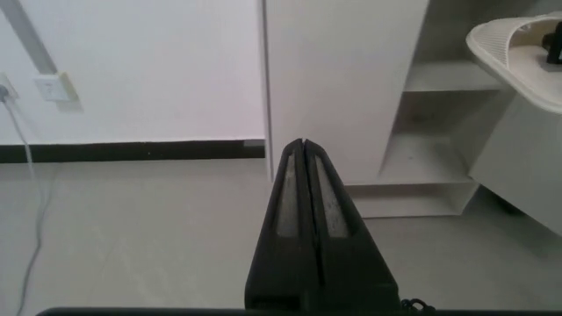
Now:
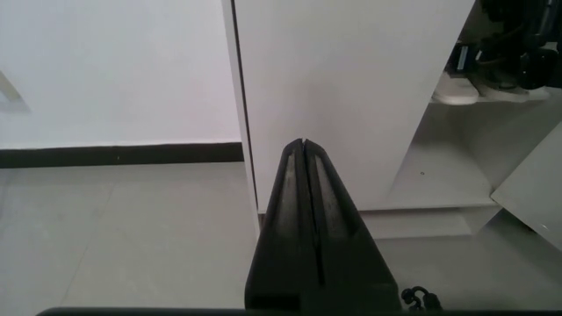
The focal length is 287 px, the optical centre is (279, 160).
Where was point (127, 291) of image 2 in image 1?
[162, 258]
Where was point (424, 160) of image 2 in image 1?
[412, 147]
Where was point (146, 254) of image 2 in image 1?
[177, 229]
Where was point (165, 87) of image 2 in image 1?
[198, 89]
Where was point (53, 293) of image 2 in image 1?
[97, 260]
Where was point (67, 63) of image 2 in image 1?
[121, 69]
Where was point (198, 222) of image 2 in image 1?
[221, 204]
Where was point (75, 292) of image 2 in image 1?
[116, 259]
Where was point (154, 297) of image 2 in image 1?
[185, 262]
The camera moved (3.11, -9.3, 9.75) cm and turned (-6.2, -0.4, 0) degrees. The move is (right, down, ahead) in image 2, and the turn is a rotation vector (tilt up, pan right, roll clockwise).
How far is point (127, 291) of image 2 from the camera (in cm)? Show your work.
Match in image 1: (162, 258)
Lens distortion: small
Without the rotation = (162, 258) rotated by (6.2, 0.4, 0) degrees = (168, 224)
Shift in y = 224 - 291 = -67 px
Pixels from centre = 224 - 160 = 64 px
Depth = (focal length * move down - pixels from centre * move ahead) / shift = (287 * (-9.3) - 64 * 9.75) / (-67) = (-2669.1 - 624) / (-67) = -3293.1 / (-67) = 49.2 cm
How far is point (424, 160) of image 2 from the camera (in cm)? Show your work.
Match in image 1: (412, 147)
Lens distortion: small
Without the rotation = (412, 147) rotated by (6.2, 0.4, 0) degrees = (416, 116)
Shift in y = 116 - 160 = -44 px
Pixels from centre = 116 - 160 = -44 px
Depth = (focal length * move down - pixels from centre * move ahead) / shift = (287 * (-9.3) - (-44) * 9.75) / (-44) = (-2669.1 - (-429)) / (-44) = -2240.1 / (-44) = 50.9 cm
